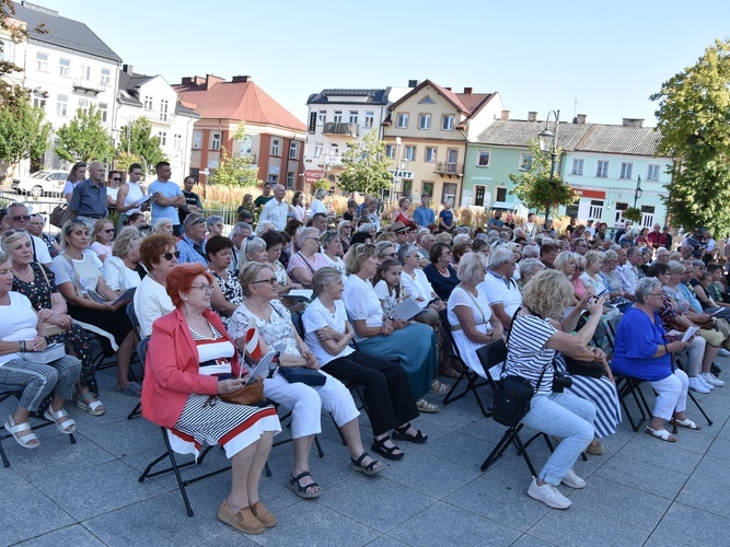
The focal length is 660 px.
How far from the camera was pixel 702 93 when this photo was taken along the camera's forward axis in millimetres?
28889

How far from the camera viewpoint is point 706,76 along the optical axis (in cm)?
2870

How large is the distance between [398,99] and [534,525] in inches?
2179

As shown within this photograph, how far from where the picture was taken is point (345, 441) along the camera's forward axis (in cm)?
454

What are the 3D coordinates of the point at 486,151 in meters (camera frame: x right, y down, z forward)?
(9.82, -9.87, 53.46)

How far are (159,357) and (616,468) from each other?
3561 millimetres

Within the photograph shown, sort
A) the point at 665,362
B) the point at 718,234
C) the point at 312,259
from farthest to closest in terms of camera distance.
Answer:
the point at 718,234, the point at 312,259, the point at 665,362

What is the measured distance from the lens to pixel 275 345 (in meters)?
4.47

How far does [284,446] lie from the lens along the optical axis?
480cm

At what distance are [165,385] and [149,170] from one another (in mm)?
50028

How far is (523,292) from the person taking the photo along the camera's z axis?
187 inches

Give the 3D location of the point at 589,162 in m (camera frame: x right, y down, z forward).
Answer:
(17.32, -8.58, 50.95)

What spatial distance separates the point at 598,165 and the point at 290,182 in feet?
93.5

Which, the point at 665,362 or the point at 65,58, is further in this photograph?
the point at 65,58

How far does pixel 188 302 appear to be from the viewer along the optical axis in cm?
386

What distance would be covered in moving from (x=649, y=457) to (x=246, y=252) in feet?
13.1

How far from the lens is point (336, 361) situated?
4988 millimetres

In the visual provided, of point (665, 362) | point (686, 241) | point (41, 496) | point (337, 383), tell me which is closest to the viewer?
point (41, 496)

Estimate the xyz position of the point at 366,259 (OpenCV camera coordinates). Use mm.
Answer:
(9, -119, 5747)

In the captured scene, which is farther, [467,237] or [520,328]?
[467,237]

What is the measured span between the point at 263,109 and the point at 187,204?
175 ft

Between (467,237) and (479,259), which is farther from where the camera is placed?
(467,237)

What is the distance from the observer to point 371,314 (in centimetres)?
565
